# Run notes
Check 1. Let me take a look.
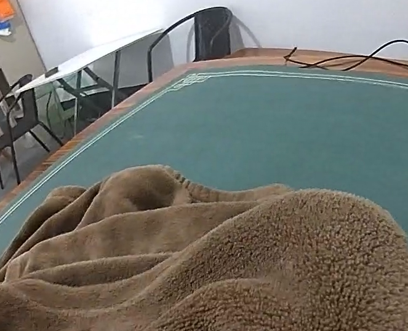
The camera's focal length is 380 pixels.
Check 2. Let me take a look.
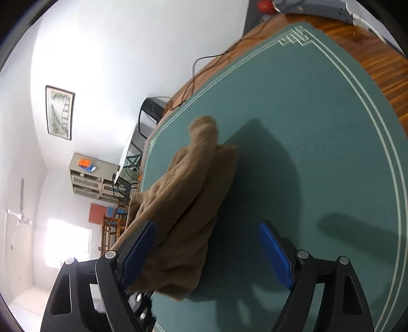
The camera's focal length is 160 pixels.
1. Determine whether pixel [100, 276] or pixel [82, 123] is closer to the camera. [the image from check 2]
pixel [100, 276]
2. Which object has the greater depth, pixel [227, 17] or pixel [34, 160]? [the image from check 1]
pixel [34, 160]
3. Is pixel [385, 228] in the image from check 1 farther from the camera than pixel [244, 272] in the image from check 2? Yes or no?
No.
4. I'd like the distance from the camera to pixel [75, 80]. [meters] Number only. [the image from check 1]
2.6
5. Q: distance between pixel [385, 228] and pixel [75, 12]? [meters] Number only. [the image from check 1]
3.0
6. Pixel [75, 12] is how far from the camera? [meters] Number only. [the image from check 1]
2.6
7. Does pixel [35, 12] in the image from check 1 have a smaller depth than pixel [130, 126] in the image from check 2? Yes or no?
No.
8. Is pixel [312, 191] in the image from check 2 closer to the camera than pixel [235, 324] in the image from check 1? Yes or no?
No.
